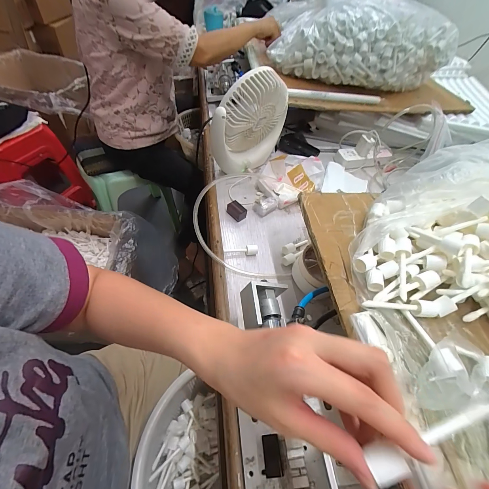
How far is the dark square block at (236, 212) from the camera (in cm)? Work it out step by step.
Endpoints: (228, 203), (244, 218)
Physical size: about 4.7 cm
Size in pixels = sqrt((244 - 228)^2 + (218 - 203)^2) = 22 px
Focal length: about 250 px
Distance = focal length * physical size / size in pixels = 250 * 4.7 / 22 = 53.4 cm
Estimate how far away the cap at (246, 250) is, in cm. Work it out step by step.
Endpoints: (224, 250), (258, 250)
Physical size: about 6.5 cm
Size in pixels = 258 - 224 = 34 px
Distance = focal length * physical size / size in pixels = 250 * 6.5 / 34 = 47.8 cm
